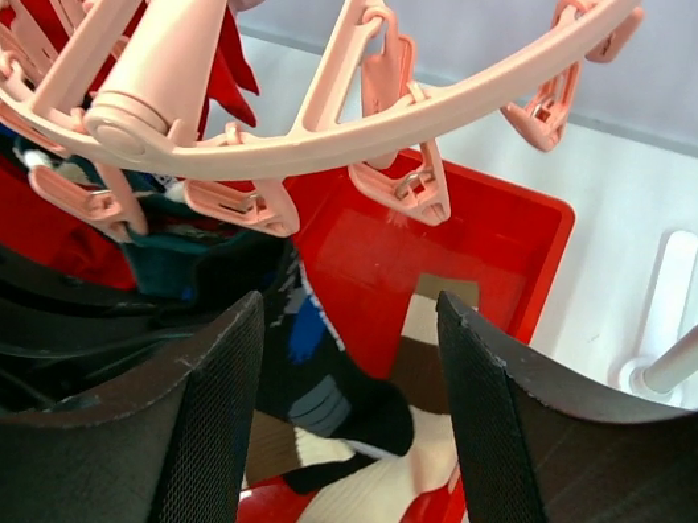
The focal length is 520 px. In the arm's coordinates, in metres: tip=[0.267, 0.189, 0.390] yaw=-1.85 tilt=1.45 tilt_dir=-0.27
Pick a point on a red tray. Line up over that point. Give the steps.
Red tray: pixel (366, 252)
Spot straight below the gripper: (383, 485)
Gap right in the image ≈ -0.010 m
Gap up in the image ≈ 0.242 m
Image right, in the arm's axes = (cos(yaw), sin(yaw)) = (cos(-1.85), sin(-1.85)) = (-0.276, -0.961)
Image up, in the arm's axes = (-sin(yaw), cos(yaw)) = (0.961, -0.276)
Move = gap right · image right + gap up · image up = -0.010 · (-0.276, -0.961) + 0.242 · (0.961, -0.276) = (0.235, -0.057) m
Goal = tip + move = (0.267, 0.189) + (0.235, -0.057) = (0.502, 0.132) m
Length of the move = √(0.235² + (-0.057)²) = 0.242 m
Lined up already (within 0.02 m)? 0.242 ≥ 0.02, so no
